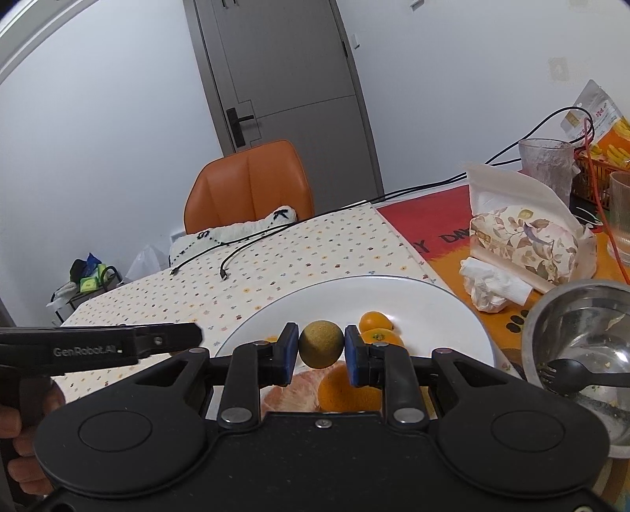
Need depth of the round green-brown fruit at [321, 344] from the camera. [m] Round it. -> About 0.12 m
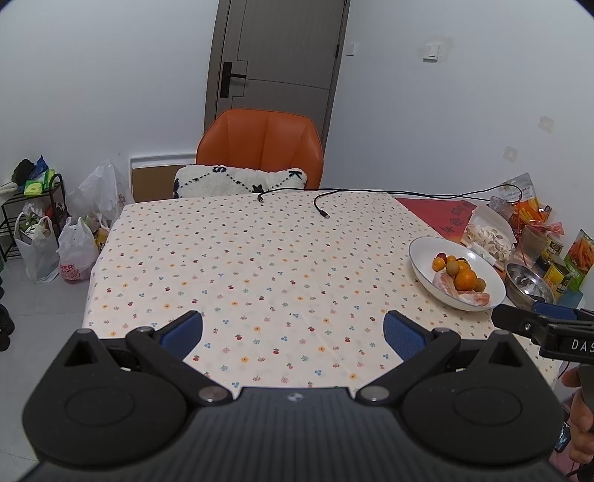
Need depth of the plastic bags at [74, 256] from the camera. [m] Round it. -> About 1.12 m
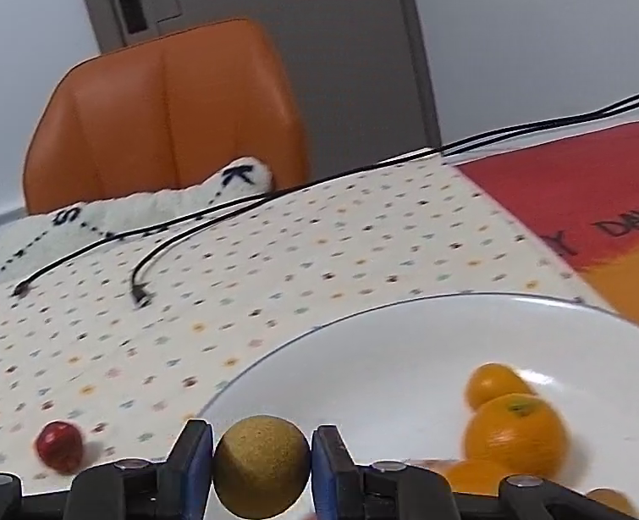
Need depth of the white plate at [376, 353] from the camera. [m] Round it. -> About 0.29 m
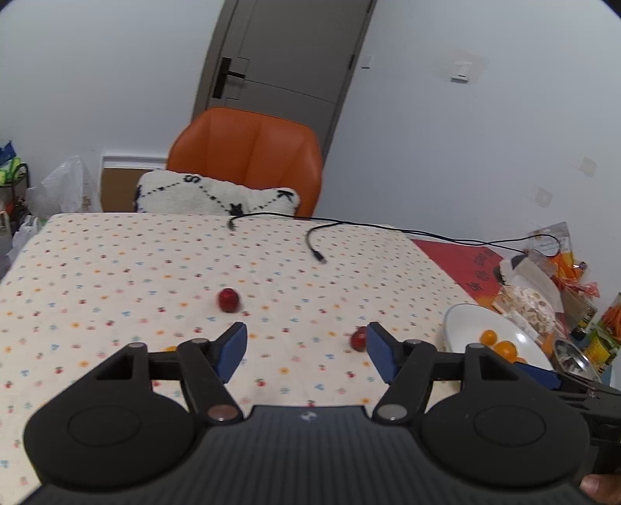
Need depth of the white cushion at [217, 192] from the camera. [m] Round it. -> About 0.77 m
